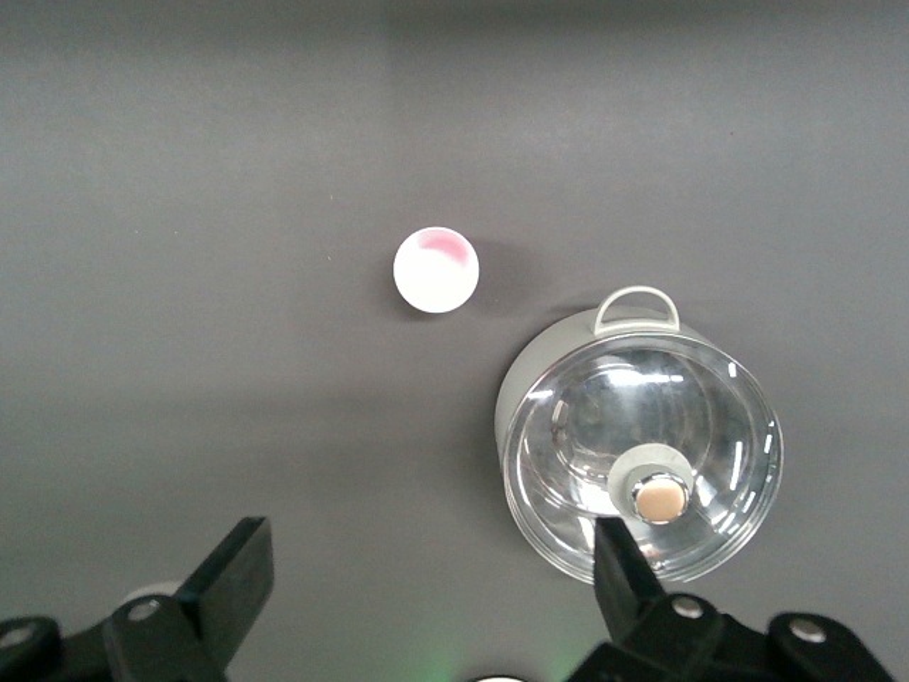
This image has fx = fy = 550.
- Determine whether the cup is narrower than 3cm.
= No
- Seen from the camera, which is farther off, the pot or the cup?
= cup
